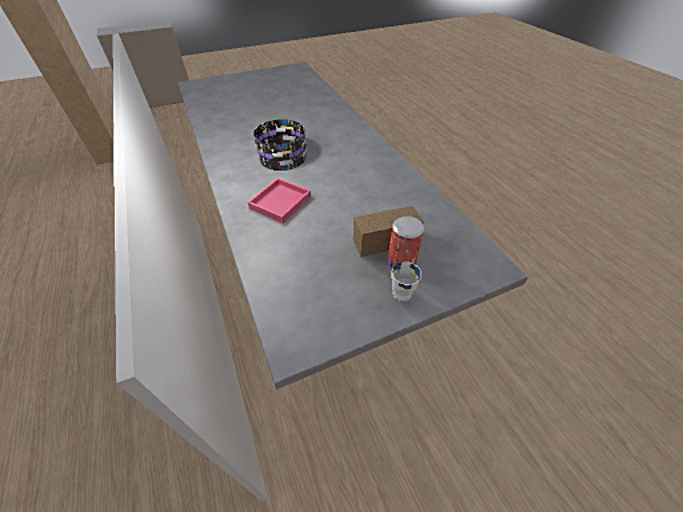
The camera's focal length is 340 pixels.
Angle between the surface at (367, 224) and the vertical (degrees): 89 degrees
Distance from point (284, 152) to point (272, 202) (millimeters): 170mm
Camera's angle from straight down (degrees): 42 degrees
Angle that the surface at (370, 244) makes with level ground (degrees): 90 degrees
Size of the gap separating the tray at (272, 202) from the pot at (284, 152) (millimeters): 67mm
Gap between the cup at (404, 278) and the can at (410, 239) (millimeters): 28mm
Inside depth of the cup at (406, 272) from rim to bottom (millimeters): 73mm
